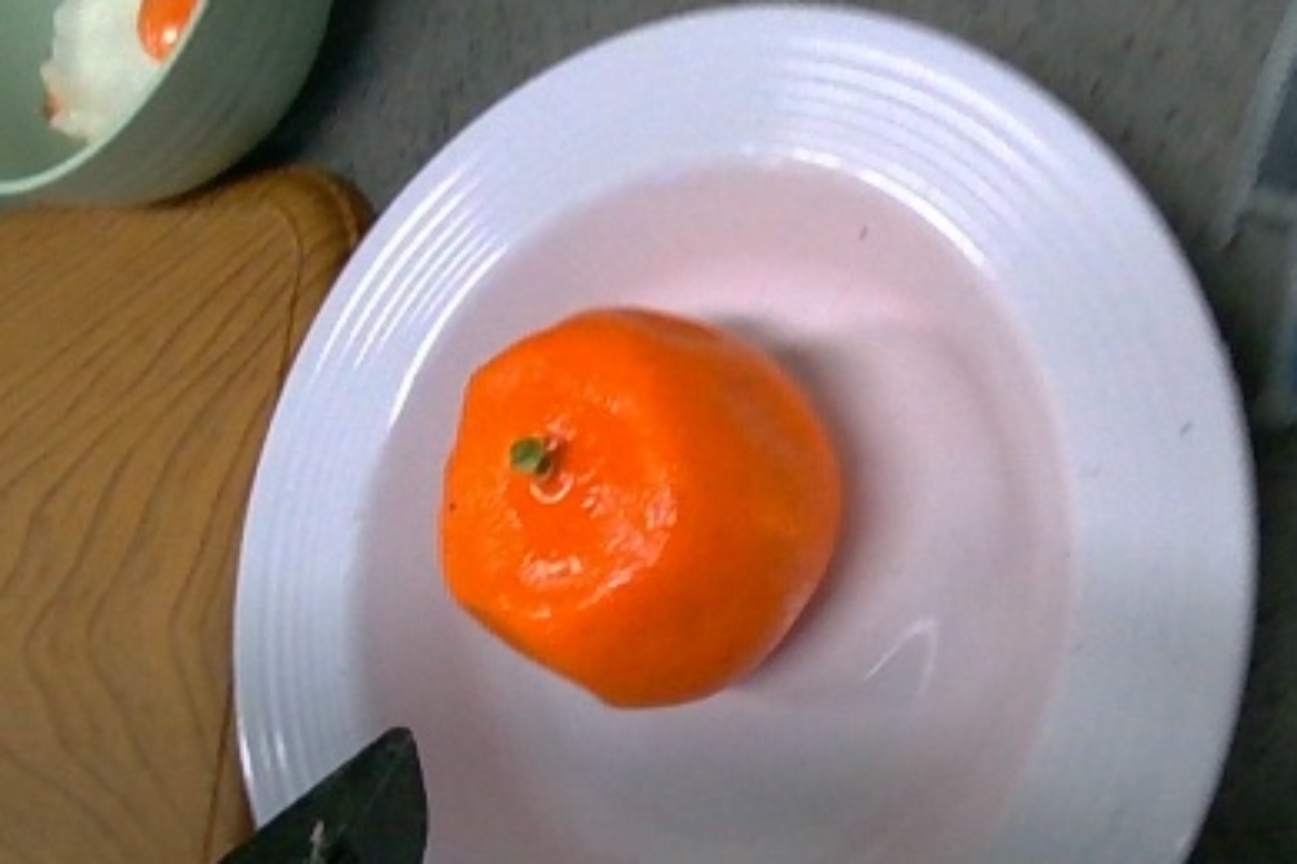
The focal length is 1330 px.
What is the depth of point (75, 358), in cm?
37.5
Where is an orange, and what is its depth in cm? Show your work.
Location: (641, 468)
Endpoints: (464, 397), (809, 599)
Apparent span = sqrt((809 - 464)^2 + (599 - 397)^2) = 400 px
True span: about 7.2 cm
Depth = focal length * true span / apparent span = 1330 * 7.2 / 400 = 23.9 cm
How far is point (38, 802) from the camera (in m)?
0.34
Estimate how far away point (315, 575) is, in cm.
28.8
